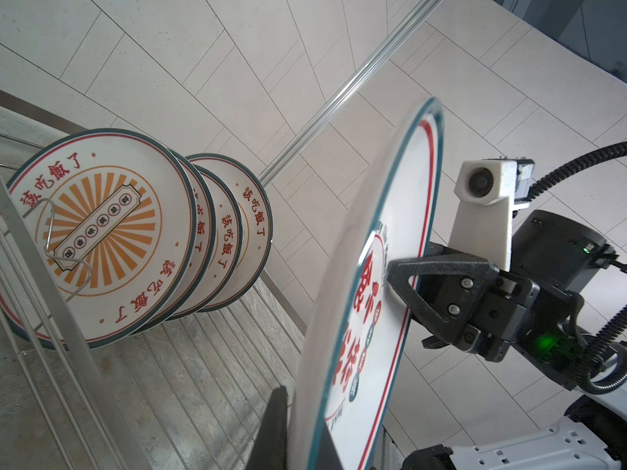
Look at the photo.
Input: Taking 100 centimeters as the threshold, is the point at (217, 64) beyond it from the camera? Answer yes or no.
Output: No.
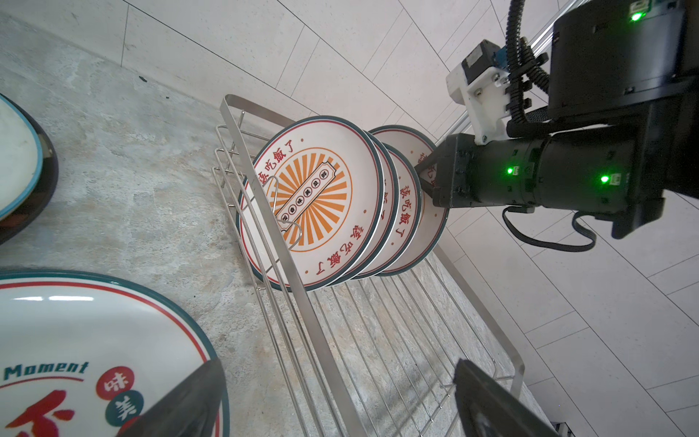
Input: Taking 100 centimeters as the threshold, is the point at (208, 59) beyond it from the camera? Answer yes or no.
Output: No.
